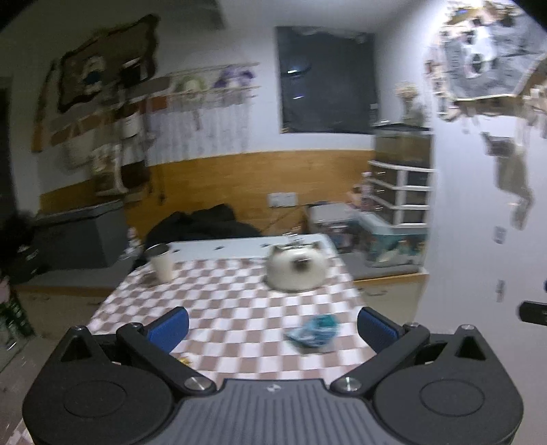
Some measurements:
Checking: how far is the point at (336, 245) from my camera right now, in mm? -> Somewhere near 1346 mm.
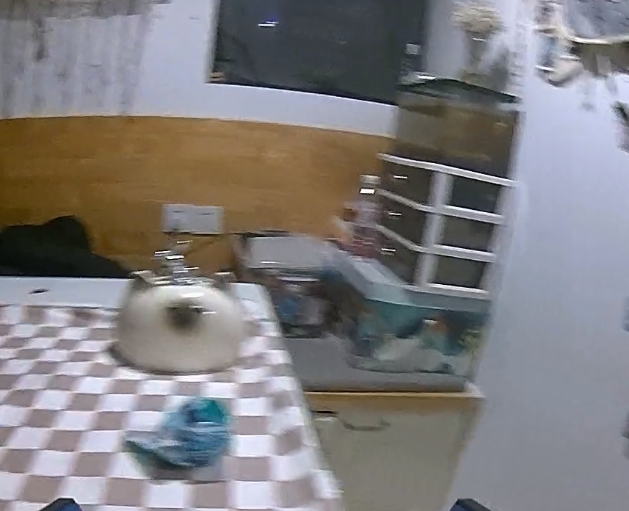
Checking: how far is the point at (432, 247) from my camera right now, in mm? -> Somewhere near 1222 mm.
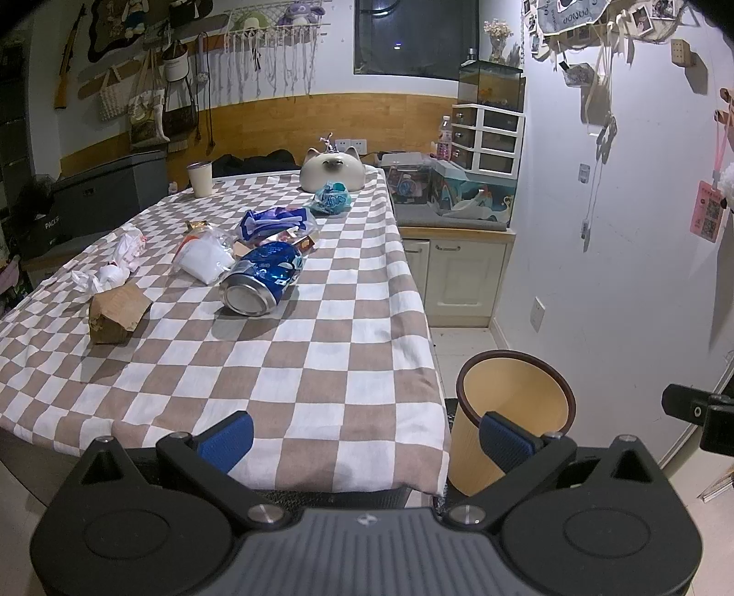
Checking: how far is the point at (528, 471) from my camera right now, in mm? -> Somewhere near 73 mm.
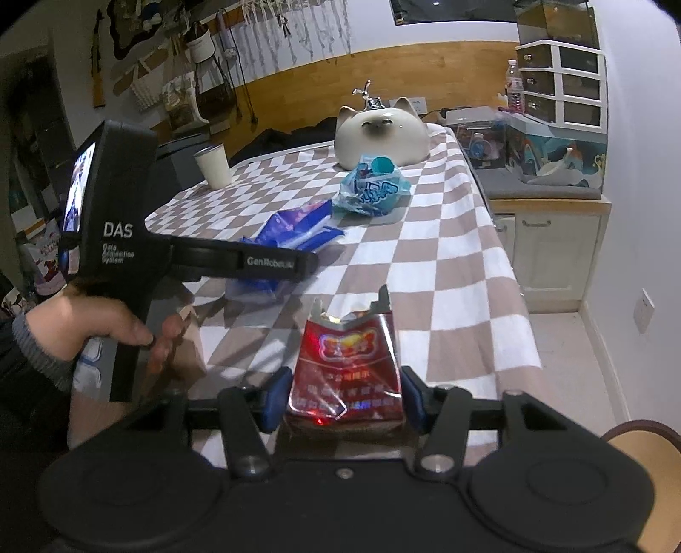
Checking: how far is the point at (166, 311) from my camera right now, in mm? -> Somewhere near 169 mm.
